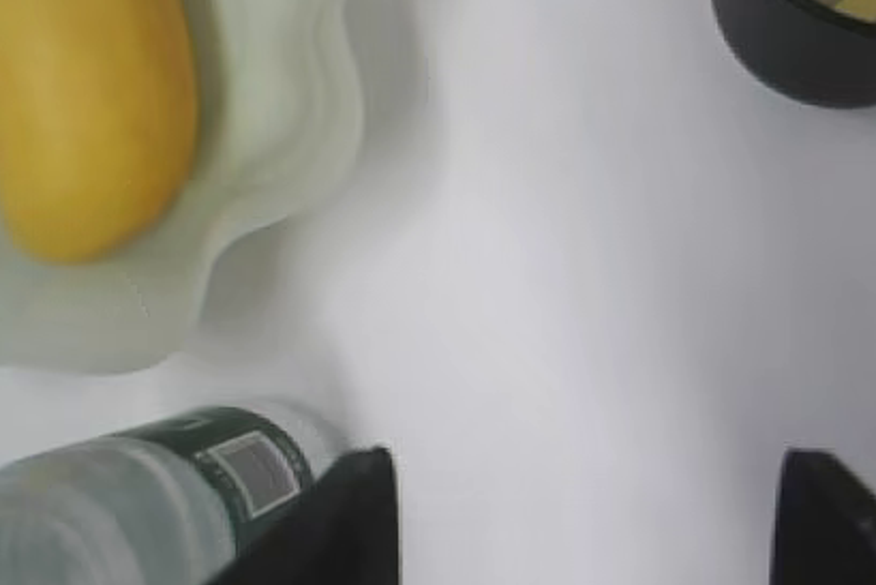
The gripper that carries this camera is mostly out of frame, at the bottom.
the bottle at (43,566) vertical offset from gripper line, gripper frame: Down: 55 mm
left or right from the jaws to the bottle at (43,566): Left
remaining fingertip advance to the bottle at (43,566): 67 mm
